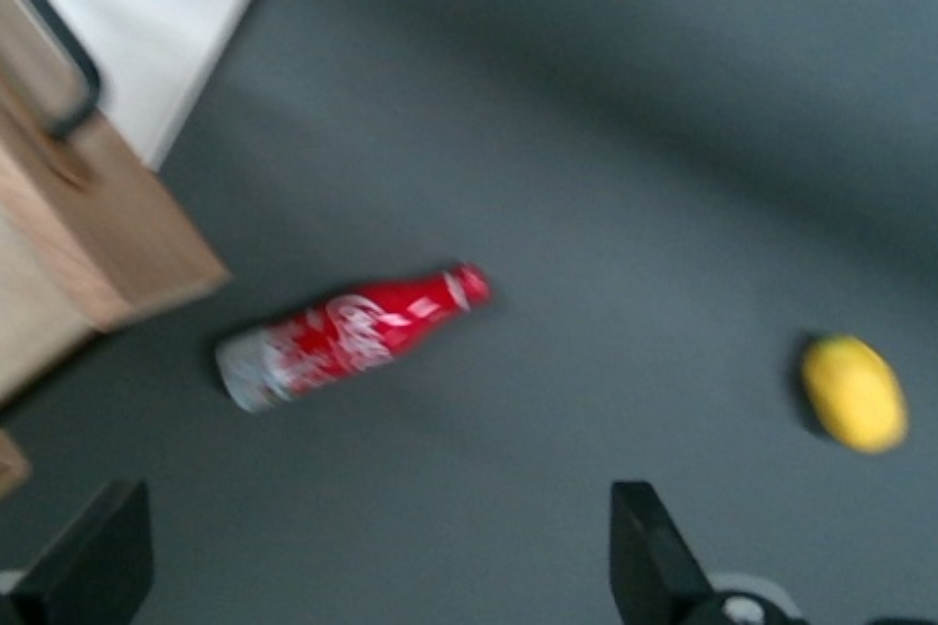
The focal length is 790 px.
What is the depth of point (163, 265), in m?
0.301
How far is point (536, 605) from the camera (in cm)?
59.8
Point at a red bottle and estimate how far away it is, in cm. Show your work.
Location: (355, 332)
Edges: (226, 382), (486, 281)
Size in the image = √((486 − 226)² + (382 − 281)²) = 279 px
True size ≈ 19.2 cm
Depth = focal length × true size / size in the image = 790 × 19.2 / 279 = 54.4 cm
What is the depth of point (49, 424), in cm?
59.2
